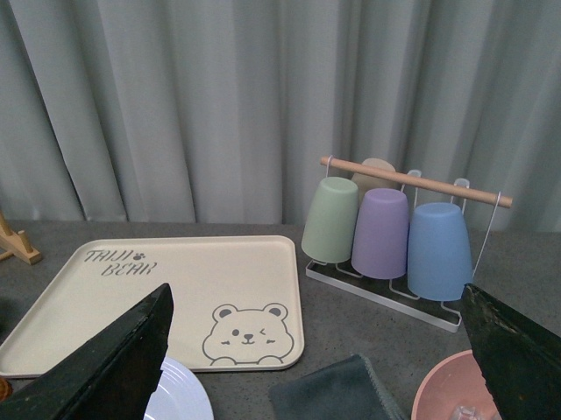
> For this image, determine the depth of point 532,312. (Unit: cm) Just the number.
49.3
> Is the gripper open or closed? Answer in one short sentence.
The gripper is open.
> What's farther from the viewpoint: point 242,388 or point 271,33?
point 271,33
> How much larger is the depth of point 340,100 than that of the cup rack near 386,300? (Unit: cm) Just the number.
8.7
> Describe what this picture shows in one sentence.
A gripper's two dark fingers reach over a dark grey surface holding a cream tray with a bear drawing, a rack of pastel cups, a dark cloth, a white plate and a pink dish, with a grey curtain behind.
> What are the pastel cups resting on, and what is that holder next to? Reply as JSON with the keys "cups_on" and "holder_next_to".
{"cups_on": "a metal rack with a wooden bar", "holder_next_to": "a cream tray with a bear drawing"}
